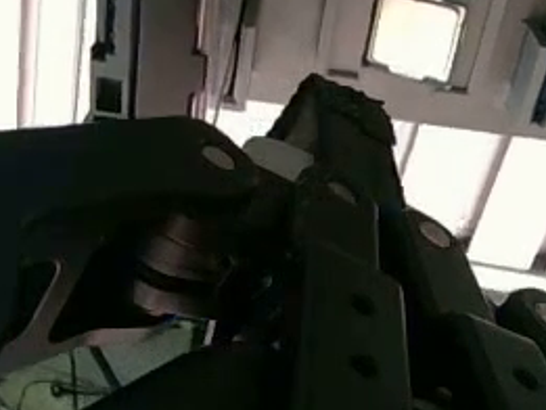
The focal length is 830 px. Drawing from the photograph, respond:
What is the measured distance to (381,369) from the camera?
0.09m

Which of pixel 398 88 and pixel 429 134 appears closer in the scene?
pixel 398 88

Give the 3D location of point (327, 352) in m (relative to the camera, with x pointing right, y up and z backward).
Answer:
(0.005, -0.015, -0.083)

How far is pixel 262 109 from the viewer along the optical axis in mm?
345

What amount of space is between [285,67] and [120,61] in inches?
6.39

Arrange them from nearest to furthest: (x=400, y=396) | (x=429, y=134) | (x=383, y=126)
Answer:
(x=400, y=396), (x=383, y=126), (x=429, y=134)

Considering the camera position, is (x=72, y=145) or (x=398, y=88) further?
(x=398, y=88)

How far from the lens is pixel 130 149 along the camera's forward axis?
104mm

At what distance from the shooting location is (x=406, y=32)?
309 millimetres

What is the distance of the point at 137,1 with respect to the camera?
0.536 ft

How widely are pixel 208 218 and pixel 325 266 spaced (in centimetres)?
1.9

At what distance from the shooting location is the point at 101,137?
0.339ft

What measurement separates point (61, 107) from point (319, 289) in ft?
0.93

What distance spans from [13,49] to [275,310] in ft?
0.90

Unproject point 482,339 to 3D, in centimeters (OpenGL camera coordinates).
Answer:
(2.5, -1.6, -9.8)

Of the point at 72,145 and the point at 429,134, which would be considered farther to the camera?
the point at 429,134

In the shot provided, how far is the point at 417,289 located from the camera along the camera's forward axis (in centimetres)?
11.2

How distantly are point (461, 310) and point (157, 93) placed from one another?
88 mm

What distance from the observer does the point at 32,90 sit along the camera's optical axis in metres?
0.35

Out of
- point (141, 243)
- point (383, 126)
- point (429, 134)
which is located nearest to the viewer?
point (141, 243)

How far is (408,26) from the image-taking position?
30.7 centimetres

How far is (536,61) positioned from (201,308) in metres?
0.23

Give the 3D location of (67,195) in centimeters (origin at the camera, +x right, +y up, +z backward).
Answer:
(-2.3, 0.1, -9.2)
